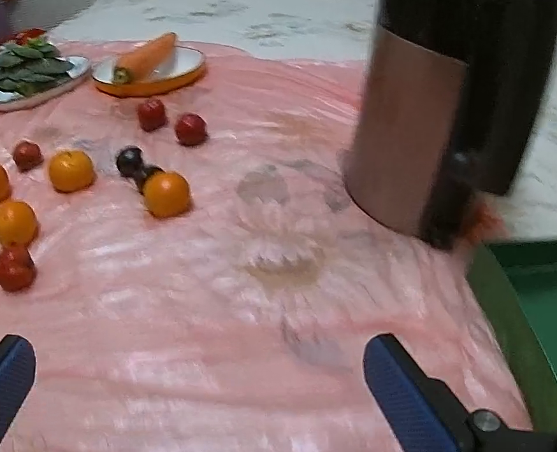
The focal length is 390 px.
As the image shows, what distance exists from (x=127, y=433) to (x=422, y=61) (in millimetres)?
292

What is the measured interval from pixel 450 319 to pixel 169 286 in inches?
7.46

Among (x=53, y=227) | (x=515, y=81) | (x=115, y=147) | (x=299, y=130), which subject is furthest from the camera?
(x=299, y=130)

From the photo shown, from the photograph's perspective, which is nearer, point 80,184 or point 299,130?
point 80,184

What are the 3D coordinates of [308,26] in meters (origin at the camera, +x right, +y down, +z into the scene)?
(0.079, -0.419, 0.757)

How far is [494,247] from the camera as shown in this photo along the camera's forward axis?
0.870 ft

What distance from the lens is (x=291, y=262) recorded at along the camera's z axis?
27.4 centimetres

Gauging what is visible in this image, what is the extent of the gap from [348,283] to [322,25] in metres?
0.690

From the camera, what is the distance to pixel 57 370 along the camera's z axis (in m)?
0.189

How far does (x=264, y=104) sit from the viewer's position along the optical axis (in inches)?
17.91

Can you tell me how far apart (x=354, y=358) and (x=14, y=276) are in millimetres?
233

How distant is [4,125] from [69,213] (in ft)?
0.779

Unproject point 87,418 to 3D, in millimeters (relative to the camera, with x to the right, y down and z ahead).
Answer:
(-94, 101, 167)

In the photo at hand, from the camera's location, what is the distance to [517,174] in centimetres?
21.7

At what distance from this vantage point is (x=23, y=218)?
10.63 inches

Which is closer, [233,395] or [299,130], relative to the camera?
[233,395]

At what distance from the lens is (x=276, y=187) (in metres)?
0.338

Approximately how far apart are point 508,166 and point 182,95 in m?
0.398

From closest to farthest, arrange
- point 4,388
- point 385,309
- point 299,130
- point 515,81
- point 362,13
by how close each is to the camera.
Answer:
point 4,388, point 515,81, point 385,309, point 299,130, point 362,13

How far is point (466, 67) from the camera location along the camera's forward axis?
231mm

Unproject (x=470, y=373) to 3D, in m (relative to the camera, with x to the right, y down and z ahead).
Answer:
(0.119, 0.086, 0.204)

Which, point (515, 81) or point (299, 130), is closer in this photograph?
point (515, 81)

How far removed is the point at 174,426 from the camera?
17.1 centimetres
